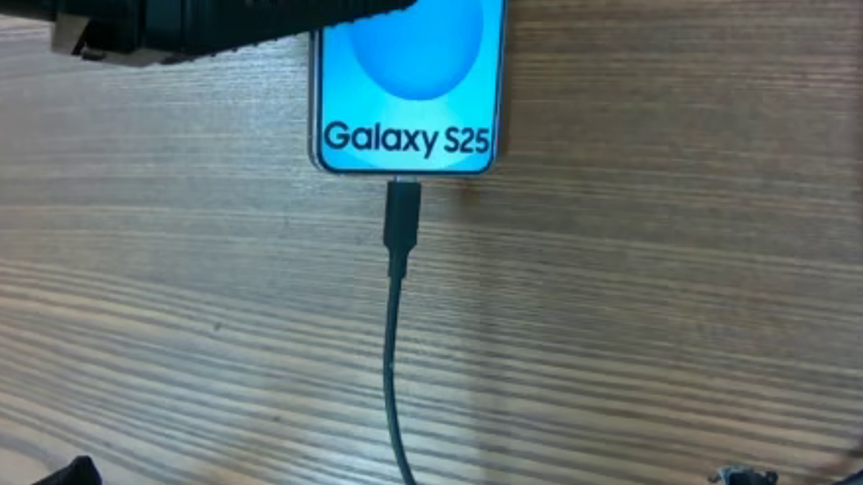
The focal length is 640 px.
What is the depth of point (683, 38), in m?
0.21
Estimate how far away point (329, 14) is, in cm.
18.5
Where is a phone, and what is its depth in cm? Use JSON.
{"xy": [409, 63], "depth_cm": 23.3}
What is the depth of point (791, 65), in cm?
20.1
